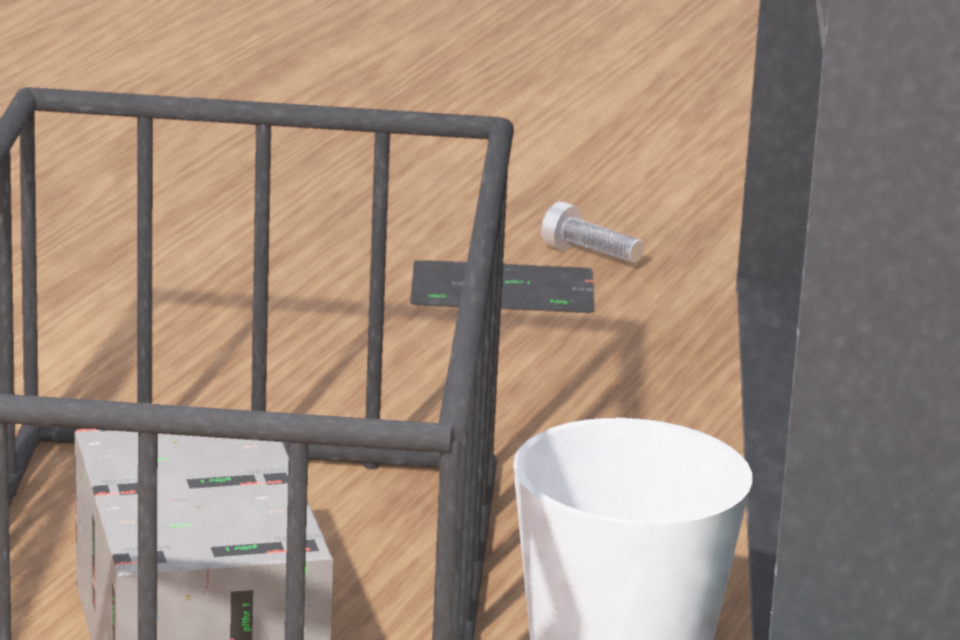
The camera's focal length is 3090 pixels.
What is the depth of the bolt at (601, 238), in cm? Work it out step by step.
Real size ≈ 5.2 cm
Edge pixels: (543, 220), (642, 252)
Apparent size = √((642 - 543)² + (252 - 220)²) = 104 px
Distance from the camera = focal length · real size / apparent size = 3090 · 5.2 / 104 = 154.5 cm
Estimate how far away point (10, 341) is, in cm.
121.3
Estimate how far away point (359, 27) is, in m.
1.814
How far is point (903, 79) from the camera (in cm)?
96.0
